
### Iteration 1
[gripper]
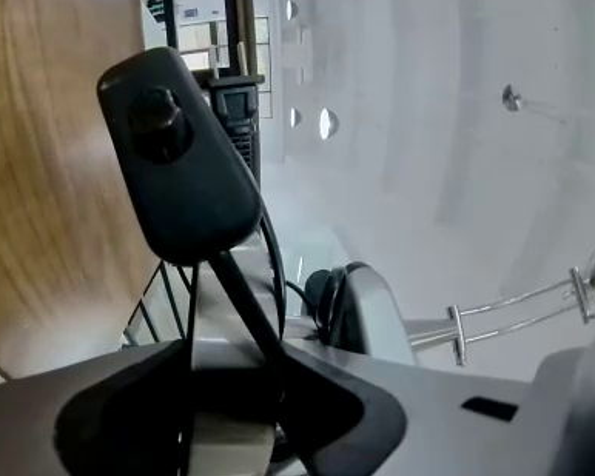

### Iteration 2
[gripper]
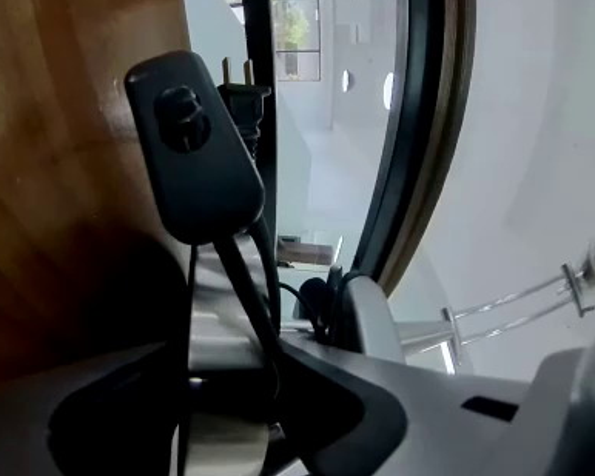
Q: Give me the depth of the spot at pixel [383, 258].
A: About 39.0 cm
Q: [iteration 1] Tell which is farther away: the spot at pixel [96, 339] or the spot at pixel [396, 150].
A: The spot at pixel [396, 150]
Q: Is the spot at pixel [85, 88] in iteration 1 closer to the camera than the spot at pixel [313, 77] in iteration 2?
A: Yep
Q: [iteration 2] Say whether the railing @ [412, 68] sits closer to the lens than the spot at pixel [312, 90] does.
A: Yep
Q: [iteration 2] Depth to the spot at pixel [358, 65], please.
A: About 470.6 cm
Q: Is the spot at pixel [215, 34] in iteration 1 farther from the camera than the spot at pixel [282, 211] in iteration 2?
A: Yep
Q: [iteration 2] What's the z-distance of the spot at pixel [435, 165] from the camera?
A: About 28.6 cm
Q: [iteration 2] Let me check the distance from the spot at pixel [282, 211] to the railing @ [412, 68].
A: About 193.7 cm
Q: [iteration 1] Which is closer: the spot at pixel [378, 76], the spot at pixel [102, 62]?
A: The spot at pixel [102, 62]
